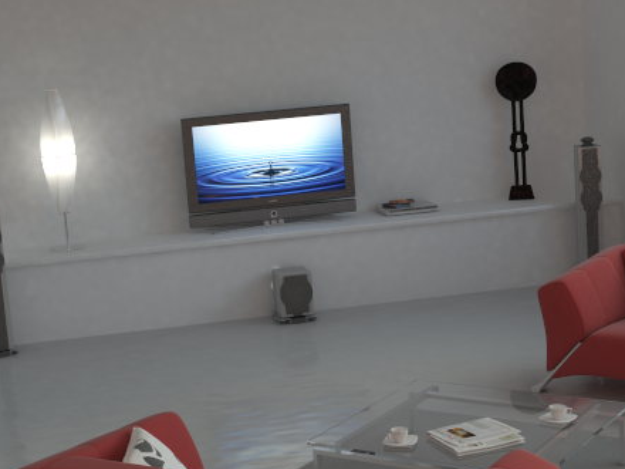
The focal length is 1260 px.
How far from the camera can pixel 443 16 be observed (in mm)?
10435

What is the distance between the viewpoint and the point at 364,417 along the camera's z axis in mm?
6258

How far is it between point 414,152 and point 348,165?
0.67 meters

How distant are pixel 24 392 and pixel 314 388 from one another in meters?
1.92

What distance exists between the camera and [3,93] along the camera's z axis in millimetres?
9758

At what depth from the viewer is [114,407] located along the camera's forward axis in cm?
769

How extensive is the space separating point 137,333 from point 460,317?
2.44m

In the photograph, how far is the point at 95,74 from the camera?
989 centimetres

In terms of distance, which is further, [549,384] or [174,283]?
[174,283]

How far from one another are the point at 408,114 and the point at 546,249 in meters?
1.56

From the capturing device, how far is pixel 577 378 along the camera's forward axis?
7.69 m

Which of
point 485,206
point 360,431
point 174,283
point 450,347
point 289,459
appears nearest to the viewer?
point 360,431

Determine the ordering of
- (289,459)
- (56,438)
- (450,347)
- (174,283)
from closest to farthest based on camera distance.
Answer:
1. (289,459)
2. (56,438)
3. (450,347)
4. (174,283)

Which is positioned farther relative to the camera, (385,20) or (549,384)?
(385,20)

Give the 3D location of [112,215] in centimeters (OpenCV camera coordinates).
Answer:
(-161, -15, 1008)

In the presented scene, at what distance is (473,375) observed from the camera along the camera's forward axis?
25.9 feet

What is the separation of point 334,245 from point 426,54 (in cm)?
183

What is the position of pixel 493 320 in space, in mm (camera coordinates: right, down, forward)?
(1305, 623, 9255)

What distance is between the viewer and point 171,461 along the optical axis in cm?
480

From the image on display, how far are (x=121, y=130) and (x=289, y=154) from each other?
4.45 feet

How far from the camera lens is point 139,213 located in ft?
33.2

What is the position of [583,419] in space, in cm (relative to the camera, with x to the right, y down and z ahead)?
(126, 87, 602)

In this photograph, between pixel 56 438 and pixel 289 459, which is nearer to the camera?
pixel 289 459
